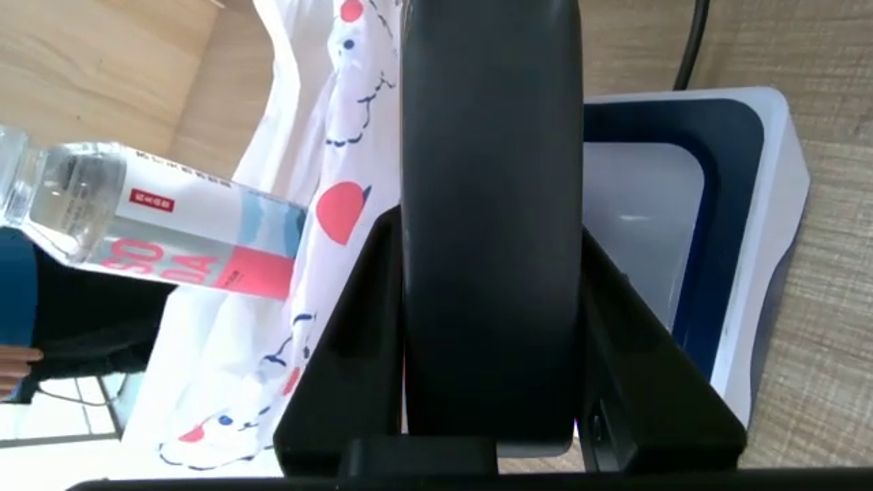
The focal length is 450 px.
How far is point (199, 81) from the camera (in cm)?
63.9
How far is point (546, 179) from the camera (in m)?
0.082
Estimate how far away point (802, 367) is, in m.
0.141
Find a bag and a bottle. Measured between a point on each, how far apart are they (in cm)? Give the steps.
Bag: at (238, 340), depth ≈ 30.8 cm
Bottle: at (126, 213), depth ≈ 17.7 cm
Gap across the image ≈ 8.1 cm
Depth gap = 30.8 − 17.7 = 13.1 cm
Total distance = √(gap across the image² + depth gap²) = √(8.1² + 13.1²) = 15.4 cm
